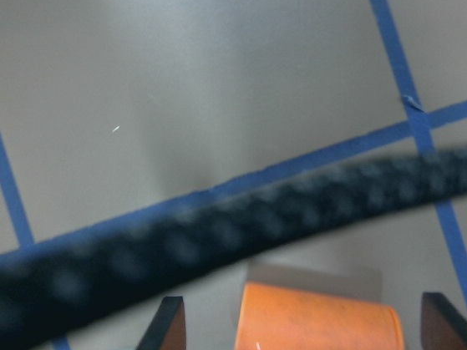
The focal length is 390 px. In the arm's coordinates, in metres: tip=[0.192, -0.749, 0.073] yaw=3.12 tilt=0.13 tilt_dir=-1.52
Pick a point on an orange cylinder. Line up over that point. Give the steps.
Orange cylinder: at (317, 327)
Going straight down, the gripper lands at: (292, 264)
Gap right in the image ≈ 0.010 m
Gap up in the image ≈ -0.021 m
Image right, in the arm's axes = (cos(yaw), sin(yaw)) = (cos(3.12), sin(3.12)) = (-1.000, 0.022)
Image up, in the arm's axes = (-sin(yaw), cos(yaw)) = (-0.022, -1.000)
Move = gap right × image right + gap up × image up = 0.010 × (-1.000, 0.022) + (-0.021) × (-0.022, -1.000) = (-0.010, 0.021) m
Target = tip + move = (0.192, -0.749) + (-0.010, 0.021) = (0.182, -0.728) m
Length of the move = √((-0.010)² + 0.021²) = 0.023 m
Lined up to begin with (within 0.02 m)? 0.023 ≥ 0.02, so no
